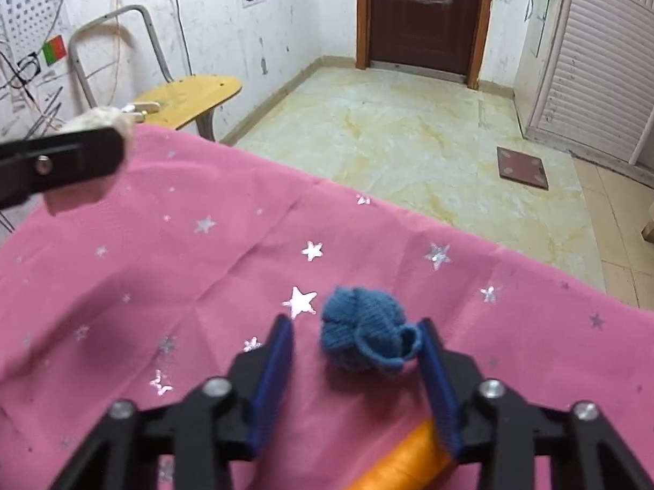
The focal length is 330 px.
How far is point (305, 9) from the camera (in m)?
1.781
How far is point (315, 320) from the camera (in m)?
0.138
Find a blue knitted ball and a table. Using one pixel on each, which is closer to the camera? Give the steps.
Blue knitted ball: pixel (367, 334), depth ~ 10.8 cm
Table: pixel (133, 259), depth ~ 15.7 cm
Depths: 10.8 < 15.7
Answer: blue knitted ball
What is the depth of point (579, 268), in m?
1.082
